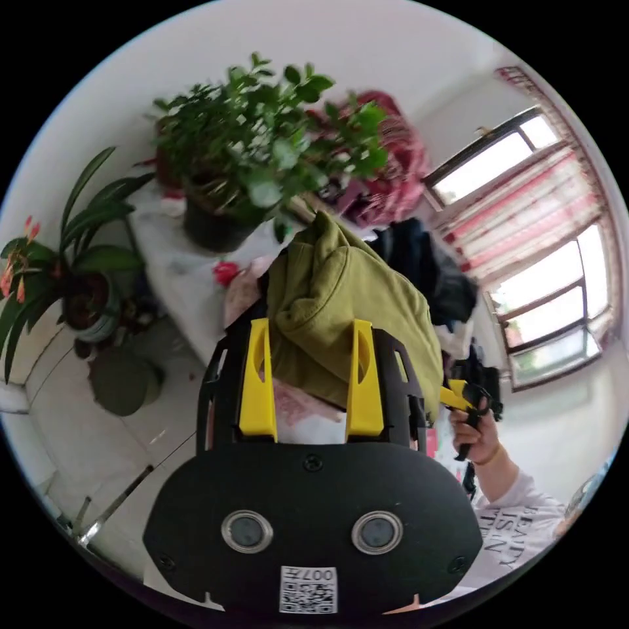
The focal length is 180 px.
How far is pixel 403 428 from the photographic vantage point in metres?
0.06

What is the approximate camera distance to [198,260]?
30.1 cm

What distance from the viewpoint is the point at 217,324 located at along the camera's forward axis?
0.955 ft

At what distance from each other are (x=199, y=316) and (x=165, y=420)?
91.7cm

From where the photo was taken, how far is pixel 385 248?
0.52 metres

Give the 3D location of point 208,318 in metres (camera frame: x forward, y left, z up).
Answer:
(0.286, 0.185, 0.001)

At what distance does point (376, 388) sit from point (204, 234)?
0.34 meters

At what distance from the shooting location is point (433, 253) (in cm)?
45.0

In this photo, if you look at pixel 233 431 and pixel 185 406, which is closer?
pixel 233 431

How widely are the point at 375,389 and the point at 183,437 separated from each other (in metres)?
1.15

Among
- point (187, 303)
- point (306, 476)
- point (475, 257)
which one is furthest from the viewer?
point (475, 257)

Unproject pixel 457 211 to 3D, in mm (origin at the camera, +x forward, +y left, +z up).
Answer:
(1180, -1258, 961)

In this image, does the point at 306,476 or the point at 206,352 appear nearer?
the point at 306,476

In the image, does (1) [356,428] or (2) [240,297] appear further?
(2) [240,297]

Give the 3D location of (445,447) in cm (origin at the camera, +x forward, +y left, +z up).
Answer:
(66.0, -66.7, -65.8)

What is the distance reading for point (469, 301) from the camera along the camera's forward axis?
18.97 inches

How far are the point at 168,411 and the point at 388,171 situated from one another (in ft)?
5.58

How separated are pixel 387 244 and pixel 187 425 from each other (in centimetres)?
124.9

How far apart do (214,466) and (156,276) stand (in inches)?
13.75

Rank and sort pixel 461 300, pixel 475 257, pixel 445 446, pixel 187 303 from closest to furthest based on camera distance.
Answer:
pixel 187 303
pixel 461 300
pixel 445 446
pixel 475 257

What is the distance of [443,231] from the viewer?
134.7 centimetres

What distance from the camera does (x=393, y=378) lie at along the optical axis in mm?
80

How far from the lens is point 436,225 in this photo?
1.36 m
